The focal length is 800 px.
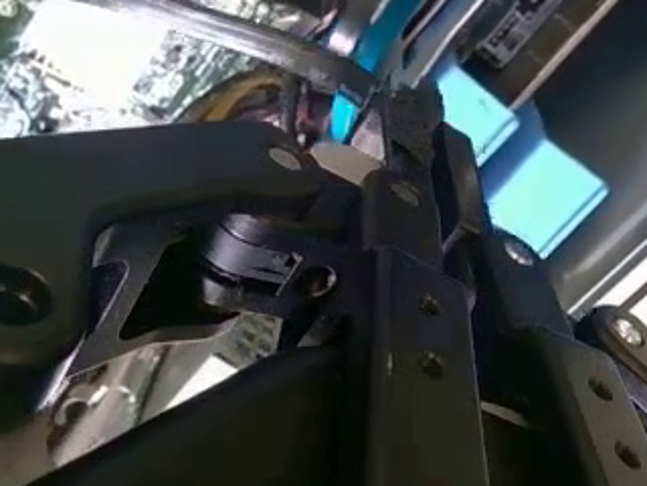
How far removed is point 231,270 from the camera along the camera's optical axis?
4.17 inches

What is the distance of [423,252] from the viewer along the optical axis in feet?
0.347

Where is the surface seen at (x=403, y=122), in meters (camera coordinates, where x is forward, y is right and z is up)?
(0.141, 0.014, 0.022)

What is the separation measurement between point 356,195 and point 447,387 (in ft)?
0.138

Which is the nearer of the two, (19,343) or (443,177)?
(19,343)

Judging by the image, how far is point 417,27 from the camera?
0.745ft

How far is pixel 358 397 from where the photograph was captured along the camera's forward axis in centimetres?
7.9

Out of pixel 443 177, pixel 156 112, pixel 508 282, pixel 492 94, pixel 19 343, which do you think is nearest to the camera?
pixel 19 343

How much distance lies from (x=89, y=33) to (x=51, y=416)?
266 mm

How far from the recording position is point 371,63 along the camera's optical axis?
0.224 metres

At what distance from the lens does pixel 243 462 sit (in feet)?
0.241

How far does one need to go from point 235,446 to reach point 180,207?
0.101 ft

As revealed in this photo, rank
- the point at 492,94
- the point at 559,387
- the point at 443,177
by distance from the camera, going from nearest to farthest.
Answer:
the point at 559,387 < the point at 443,177 < the point at 492,94

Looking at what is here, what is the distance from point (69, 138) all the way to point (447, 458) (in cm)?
5.4

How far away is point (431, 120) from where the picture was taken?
0.483 ft

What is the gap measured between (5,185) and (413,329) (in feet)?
0.145

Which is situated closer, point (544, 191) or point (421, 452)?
point (421, 452)

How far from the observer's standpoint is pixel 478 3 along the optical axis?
181 mm

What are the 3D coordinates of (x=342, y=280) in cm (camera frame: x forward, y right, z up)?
(10.0, 0.3, -0.4)

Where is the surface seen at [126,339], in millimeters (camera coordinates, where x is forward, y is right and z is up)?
(96, -23, -11)

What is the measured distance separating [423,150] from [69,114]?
0.241 meters

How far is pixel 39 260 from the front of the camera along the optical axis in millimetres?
75
